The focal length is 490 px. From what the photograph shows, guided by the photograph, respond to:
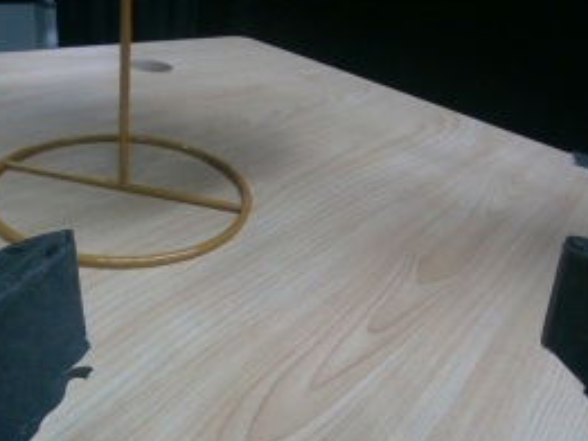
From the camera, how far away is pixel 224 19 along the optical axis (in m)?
1.569

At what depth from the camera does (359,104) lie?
568mm

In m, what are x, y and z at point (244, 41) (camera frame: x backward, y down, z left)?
(-0.744, -0.270, 0.076)

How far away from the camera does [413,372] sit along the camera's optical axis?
0.219 metres

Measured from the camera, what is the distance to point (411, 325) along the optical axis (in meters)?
0.247

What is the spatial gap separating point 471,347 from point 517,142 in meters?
0.381

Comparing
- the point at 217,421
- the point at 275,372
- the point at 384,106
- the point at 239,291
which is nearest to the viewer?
the point at 217,421

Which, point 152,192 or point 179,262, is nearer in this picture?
point 179,262

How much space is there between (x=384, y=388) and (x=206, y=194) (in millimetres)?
171

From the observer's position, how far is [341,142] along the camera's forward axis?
44.9cm

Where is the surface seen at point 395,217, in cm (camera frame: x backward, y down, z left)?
(-34.5, -0.2, -7.0)

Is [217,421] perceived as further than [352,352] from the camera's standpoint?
No

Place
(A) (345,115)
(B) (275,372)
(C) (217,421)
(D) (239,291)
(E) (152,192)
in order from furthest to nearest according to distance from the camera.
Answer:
(A) (345,115) → (E) (152,192) → (D) (239,291) → (B) (275,372) → (C) (217,421)

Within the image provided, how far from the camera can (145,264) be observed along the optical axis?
0.801ft

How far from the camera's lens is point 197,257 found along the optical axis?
260mm

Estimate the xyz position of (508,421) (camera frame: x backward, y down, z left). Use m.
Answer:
(-0.205, 0.084, -0.089)

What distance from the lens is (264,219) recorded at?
30.9 cm

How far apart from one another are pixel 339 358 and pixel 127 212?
0.151 meters

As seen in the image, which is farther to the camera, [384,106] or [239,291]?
[384,106]

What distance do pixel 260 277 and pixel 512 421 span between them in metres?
0.132

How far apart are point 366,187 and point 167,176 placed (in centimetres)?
14.8

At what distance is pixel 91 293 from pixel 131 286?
19 mm

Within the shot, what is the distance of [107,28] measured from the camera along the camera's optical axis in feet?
7.539
